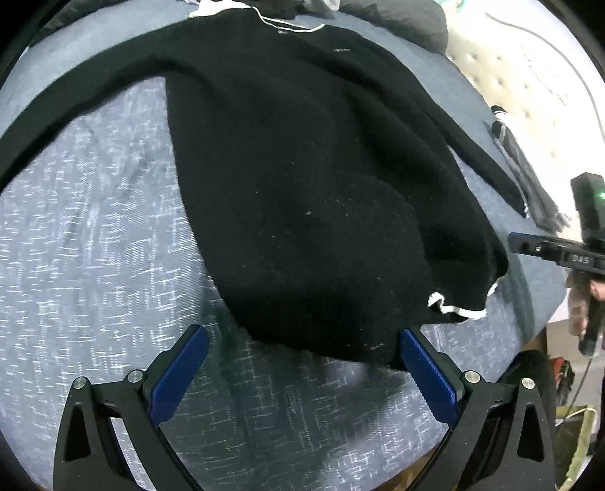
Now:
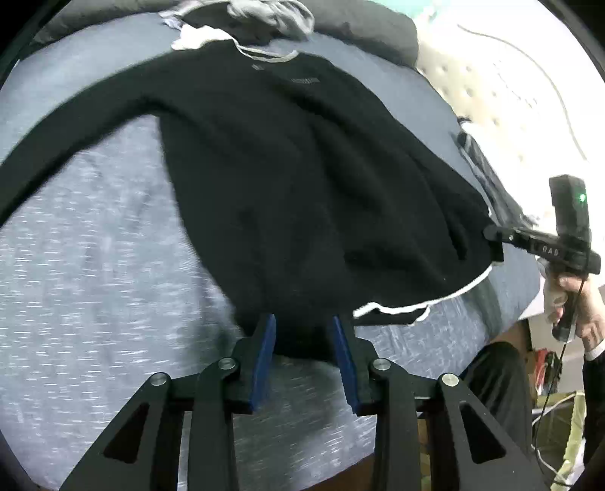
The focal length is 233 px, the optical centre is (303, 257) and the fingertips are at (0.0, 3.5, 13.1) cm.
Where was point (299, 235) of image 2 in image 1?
[338, 209]
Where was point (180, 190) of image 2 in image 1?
[182, 154]
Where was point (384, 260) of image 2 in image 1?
[440, 248]
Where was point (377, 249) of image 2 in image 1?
[437, 234]
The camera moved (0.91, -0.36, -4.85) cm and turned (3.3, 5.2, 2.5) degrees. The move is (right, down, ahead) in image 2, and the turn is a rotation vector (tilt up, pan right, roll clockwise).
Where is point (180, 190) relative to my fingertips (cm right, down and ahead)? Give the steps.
In image 1: (182, 154)
Lens distortion: noticeable, but triangulation still works here
Corrected for the turn = (182, 154) rotated by (-3.3, -5.2, -2.5) degrees = (153, 171)
Disparity in x = 153 − 180 = -27 px
Pixels from centre = 153 − 303 = -150 px
Depth = (focal length × move right − pixels from centre × move ahead) / disparity = (233 × 0.91 − (-150) × (-4.85)) / (-27) = (212.03 − 727.5) / (-27) = -515.47 / (-27) = 19.1 cm
Right of the camera ≈ -11.6 cm
Down from the camera ≈ -6.3 cm
From the fingertips = (right, down, depth) − fingertips = (-11.6, -6.3, 19.1) − (0.0, 3.5, 13.1) = (-11.6, -9.8, 6.0) cm
Is that point where the fingertips would close? no
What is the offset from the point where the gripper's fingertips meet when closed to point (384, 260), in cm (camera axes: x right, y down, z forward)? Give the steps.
In image 1: (440, 248)
Lens distortion: too large to triangulate
Depth by eye ≈ 22.3 cm
Right of the camera ≈ 8.1 cm
Down from the camera ≈ 0.3 cm
From the fingertips = (right, down, depth) − fingertips = (8.1, 0.3, 22.3) − (0.0, 3.5, 13.1) = (8.1, -3.2, 9.2) cm
Is that point where the fingertips would close? no
